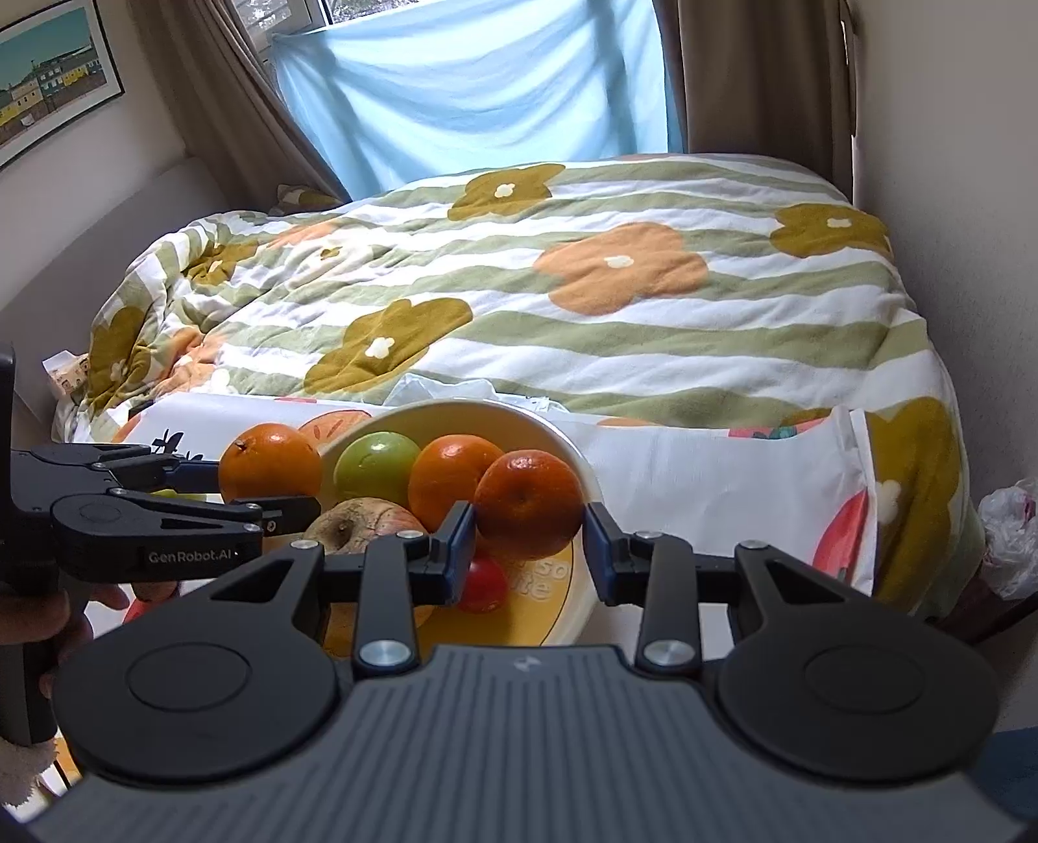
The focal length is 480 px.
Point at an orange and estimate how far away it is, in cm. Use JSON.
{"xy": [527, 502], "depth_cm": 13.2}
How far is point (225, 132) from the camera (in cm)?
135.7
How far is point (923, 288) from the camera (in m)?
0.713
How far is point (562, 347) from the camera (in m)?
0.652
